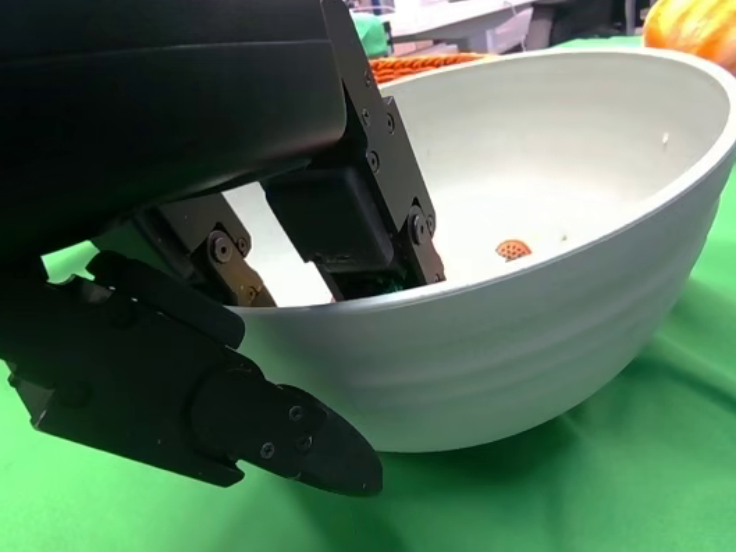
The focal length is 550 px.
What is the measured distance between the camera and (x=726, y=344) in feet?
0.69

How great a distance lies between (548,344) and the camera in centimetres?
12.0

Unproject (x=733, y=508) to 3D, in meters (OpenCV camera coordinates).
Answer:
(0.104, 0.066, 0.153)

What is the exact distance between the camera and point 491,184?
0.26 m

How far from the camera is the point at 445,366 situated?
4.69 inches

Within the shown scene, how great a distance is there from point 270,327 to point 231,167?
53 mm

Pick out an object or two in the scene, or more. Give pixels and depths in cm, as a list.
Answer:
- bowl [572,307]: 11.5 cm

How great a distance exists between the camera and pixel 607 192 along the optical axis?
21.9 cm

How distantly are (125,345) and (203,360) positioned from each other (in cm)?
1.4

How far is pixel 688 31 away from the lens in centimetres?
38.5

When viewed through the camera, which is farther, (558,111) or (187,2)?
(558,111)

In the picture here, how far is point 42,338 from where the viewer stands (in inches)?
2.89

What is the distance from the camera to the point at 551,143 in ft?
0.79

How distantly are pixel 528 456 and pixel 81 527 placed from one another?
0.16 m

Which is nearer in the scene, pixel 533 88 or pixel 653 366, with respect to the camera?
pixel 653 366

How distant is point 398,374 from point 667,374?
13.3cm

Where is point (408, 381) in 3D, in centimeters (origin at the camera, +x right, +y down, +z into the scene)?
(0.9, 2.4, 12.3)

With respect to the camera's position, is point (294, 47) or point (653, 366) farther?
point (653, 366)
